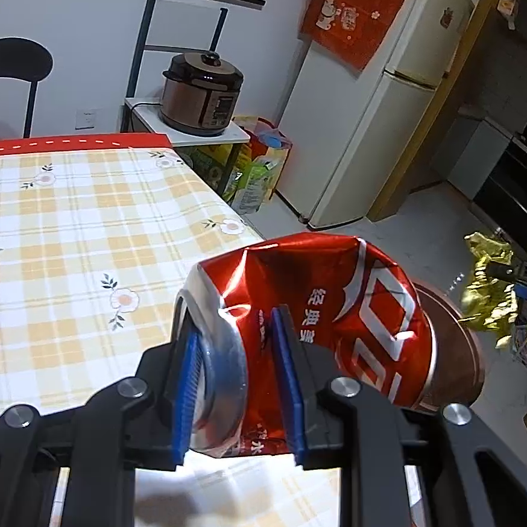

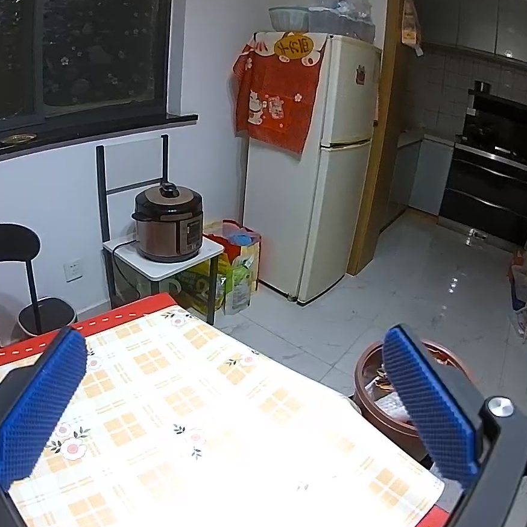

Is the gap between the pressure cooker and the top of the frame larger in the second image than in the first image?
yes
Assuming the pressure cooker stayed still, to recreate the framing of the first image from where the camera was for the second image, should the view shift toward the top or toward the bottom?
toward the bottom
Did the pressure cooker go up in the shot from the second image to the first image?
yes
